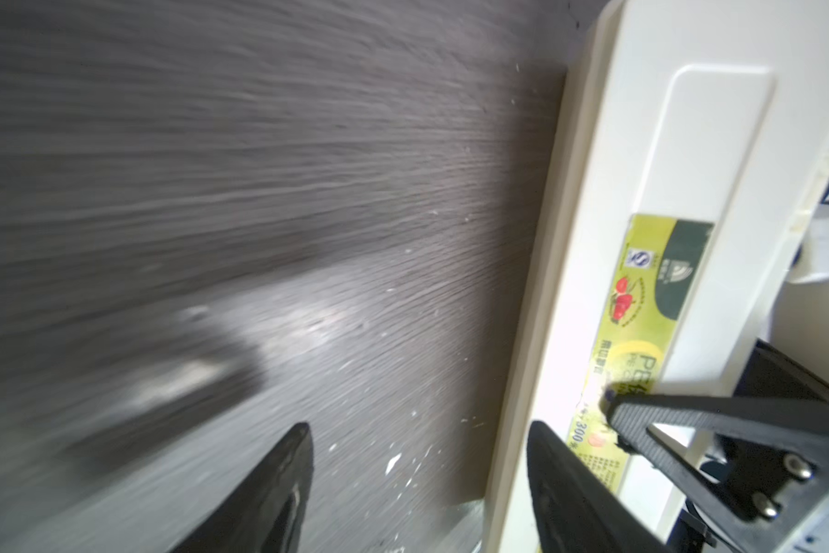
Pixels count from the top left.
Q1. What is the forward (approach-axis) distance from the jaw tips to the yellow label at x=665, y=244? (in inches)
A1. 2.2 inches

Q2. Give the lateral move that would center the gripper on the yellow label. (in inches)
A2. right 4.1 inches

